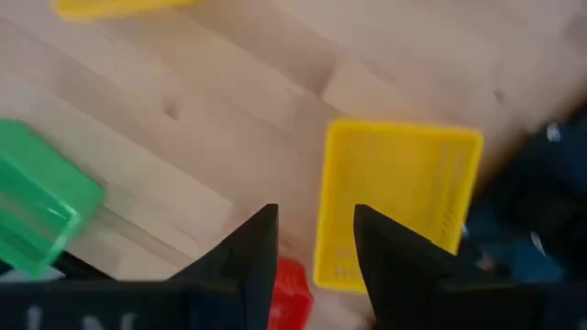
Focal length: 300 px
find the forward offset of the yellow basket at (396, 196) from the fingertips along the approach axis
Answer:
16.9 centimetres along the approach axis.
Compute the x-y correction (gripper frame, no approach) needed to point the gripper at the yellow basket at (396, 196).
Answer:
Shift 9.2 centimetres to the right and 7.8 centimetres down.
